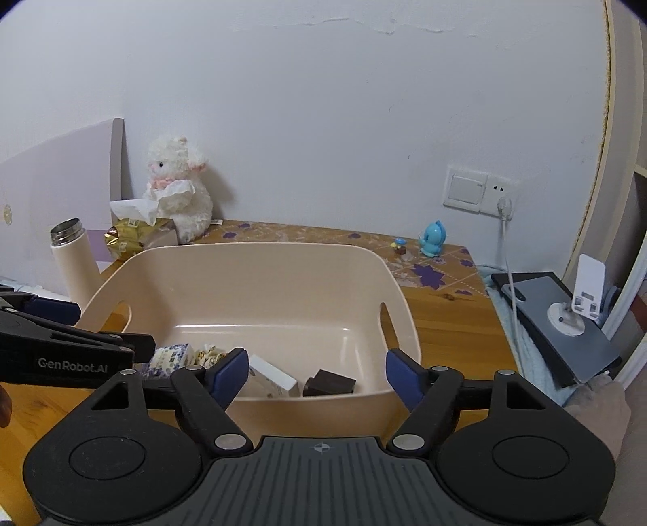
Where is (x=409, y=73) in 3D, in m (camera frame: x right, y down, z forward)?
(0.164, -0.399, 0.459)

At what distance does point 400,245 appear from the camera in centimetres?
57.9

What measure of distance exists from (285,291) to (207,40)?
573 millimetres

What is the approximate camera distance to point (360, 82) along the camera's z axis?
485mm

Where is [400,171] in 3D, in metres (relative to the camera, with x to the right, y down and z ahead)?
(0.157, -0.228, 0.575)

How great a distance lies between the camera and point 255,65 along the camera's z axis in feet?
1.593

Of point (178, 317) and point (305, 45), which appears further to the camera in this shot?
point (305, 45)

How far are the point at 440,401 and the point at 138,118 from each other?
0.825 m

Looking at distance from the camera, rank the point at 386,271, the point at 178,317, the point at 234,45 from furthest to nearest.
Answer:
1. the point at 234,45
2. the point at 178,317
3. the point at 386,271

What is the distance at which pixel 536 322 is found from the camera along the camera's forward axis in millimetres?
471

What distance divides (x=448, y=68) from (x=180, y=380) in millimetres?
634

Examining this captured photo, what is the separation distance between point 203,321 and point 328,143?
0.418 m

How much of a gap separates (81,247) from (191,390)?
40.0cm

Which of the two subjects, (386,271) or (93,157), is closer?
(386,271)

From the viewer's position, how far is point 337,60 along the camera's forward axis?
0.465 meters

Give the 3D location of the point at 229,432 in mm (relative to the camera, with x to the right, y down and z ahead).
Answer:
(-21, 34, 61)

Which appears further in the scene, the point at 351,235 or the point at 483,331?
the point at 351,235

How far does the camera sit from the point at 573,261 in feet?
1.909

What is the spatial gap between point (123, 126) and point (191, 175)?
0.297m

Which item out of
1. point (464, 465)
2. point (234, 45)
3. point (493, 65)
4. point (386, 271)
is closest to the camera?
point (464, 465)

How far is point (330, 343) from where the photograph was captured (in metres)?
0.372

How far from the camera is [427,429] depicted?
62 mm

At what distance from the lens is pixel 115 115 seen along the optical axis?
559 millimetres
